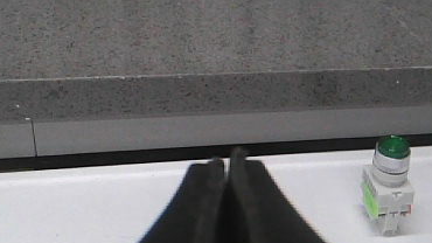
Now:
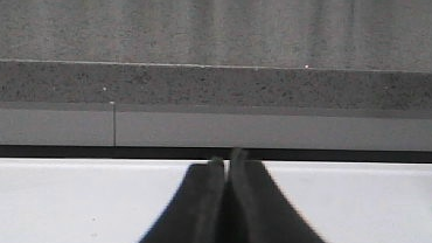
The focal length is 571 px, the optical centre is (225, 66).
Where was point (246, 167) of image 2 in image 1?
on the gripper
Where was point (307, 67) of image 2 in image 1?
[233, 70]
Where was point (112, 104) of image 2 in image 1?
[28, 120]
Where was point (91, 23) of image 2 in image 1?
[1, 18]
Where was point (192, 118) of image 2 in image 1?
[116, 125]
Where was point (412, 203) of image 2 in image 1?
[337, 202]
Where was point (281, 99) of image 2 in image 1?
[207, 104]
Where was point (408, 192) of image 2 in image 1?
[333, 188]
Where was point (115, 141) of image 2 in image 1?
[36, 152]
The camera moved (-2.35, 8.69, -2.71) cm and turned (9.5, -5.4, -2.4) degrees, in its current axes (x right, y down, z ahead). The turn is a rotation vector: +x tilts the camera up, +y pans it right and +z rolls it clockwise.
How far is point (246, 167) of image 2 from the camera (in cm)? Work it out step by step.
Match in image 1: it moves with the camera, so can't triangulate
Estimated depth ~ 11.7 cm
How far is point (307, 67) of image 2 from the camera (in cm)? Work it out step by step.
Match in image 1: (233, 70)
Lens distortion: small
With the camera's turn undone = (233, 70) rotated by (-9.5, 5.4, 2.4) degrees = (286, 168)
Shift in y = 168 - 67 = 101 px
Pixels from centre = 168 - 66 = 102 px
Depth = (focal length * move down - pixels from centre * move ahead) / shift = (571 * 8.69 - 102 * (-2.71)) / 101 = (4961.99 - (-276.42)) / 101 = 5238.41 / 101 = 51.9 cm
